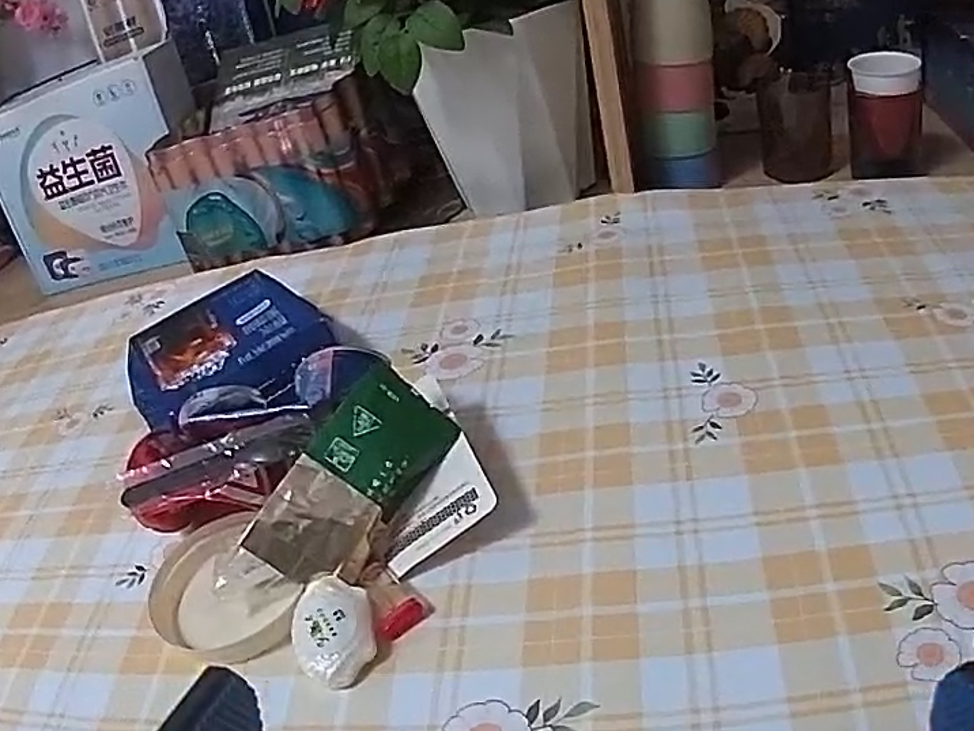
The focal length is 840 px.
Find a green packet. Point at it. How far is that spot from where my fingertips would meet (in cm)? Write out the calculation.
Where the fingertips would meet: pixel (607, 673), depth ≈ 12.9 cm
Green packet: pixel (381, 439), depth ≈ 38.9 cm
Ahead = object depth - fingertip depth = 38.9 - 12.9 = 26.0 cm
Right of the fingertips ≈ -10.4 cm
Down from the fingertips ≈ -3.8 cm
Straight-line distance = √(ahead² + right² + down²) = √(26.0² + (-10.4)² + (-3.8)²) = 28.3 cm
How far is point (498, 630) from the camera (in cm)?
35.8
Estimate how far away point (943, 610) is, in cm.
32.9
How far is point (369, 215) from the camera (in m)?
0.75
